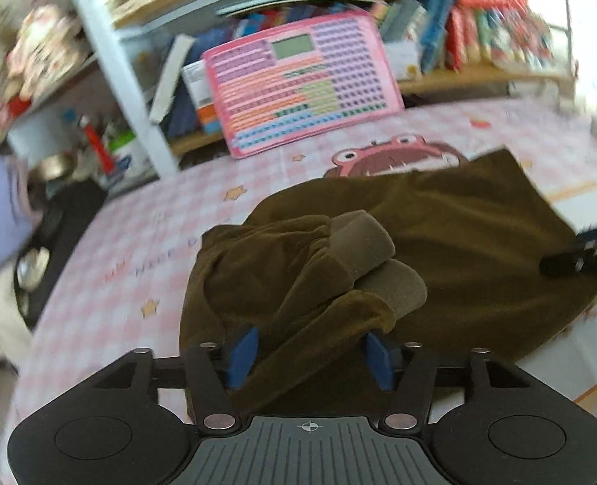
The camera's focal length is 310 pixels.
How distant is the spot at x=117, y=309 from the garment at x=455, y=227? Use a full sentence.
The distance from the garment at x=455, y=227 to the spot at x=117, y=309 is 382 millimetres.
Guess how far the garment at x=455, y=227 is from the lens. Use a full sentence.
The depth of the garment at x=455, y=227 is 249 millimetres.
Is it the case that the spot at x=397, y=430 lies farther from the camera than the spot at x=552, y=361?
No
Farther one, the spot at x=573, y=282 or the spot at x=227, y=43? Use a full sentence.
Looking at the spot at x=573, y=282 and the spot at x=227, y=43, the one further back is the spot at x=227, y=43.
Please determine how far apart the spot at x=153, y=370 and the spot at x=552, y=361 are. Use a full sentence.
The distance from the spot at x=153, y=370 to the spot at x=552, y=361 is 241 millimetres.
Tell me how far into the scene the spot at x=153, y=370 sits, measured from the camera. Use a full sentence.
From the look of it, the spot at x=153, y=370 is 84 millimetres from the camera.
